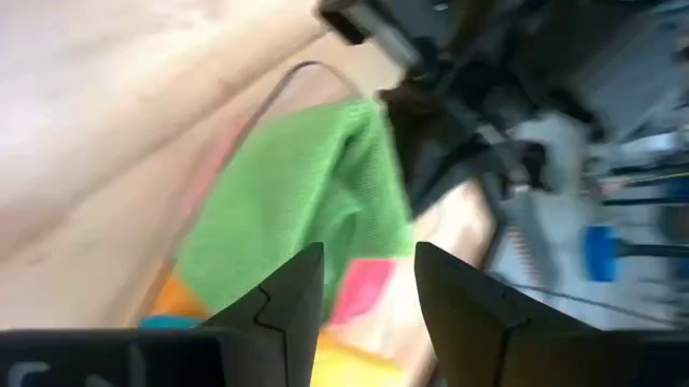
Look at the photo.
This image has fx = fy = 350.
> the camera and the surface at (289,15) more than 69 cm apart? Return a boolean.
false
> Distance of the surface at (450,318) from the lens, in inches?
3.3
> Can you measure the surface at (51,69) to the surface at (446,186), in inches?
9.4
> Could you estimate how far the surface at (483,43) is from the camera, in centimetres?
16.4
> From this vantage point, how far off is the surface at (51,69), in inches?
8.0
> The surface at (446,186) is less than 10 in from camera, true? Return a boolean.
true
